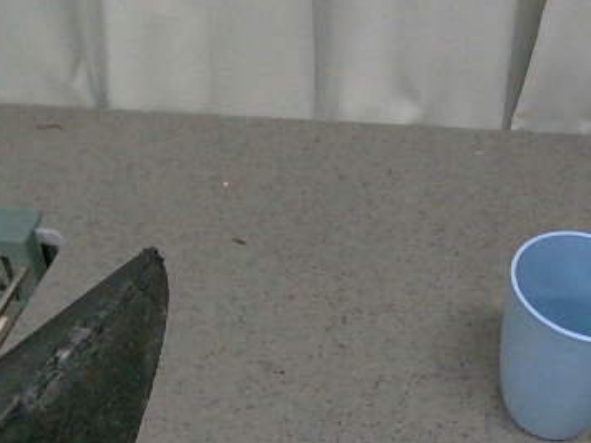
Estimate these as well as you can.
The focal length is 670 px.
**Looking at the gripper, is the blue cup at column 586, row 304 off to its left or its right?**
Right.

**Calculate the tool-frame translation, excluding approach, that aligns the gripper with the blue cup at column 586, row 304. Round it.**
Right 11 centimeters, then down 21 centimeters.

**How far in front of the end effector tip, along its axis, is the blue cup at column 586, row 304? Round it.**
22 centimeters.

